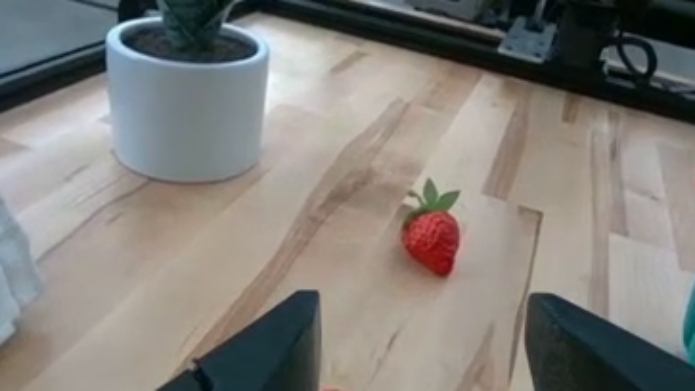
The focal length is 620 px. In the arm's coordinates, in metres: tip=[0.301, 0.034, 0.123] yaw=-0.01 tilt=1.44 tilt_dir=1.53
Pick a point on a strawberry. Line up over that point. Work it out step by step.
Strawberry: pixel (433, 234)
Spot straight below the gripper: below the picture
Gap right in the picture ~ 0.050 m
Gap up in the picture ~ 0.237 m
Picture right, in the arm's axes = (cos(yaw), sin(yaw)) = (cos(-0.01), sin(-0.01)) = (1.000, -0.010)
Picture up, in the arm's axes = (-sin(yaw), cos(yaw)) = (0.010, 1.000)
Move = gap right * picture right + gap up * picture up = 0.050 * (1.000, -0.010) + 0.237 * (0.010, 1.000) = (0.052, 0.236) m
Goal = tip + move = (0.301, 0.034) + (0.052, 0.236) = (0.353, 0.270) m
Length of the move = sqrt(0.052**2 + 0.236**2) = 0.242 m
Already lined up (within 0.02 m)? 0.242 >= 0.02, so no
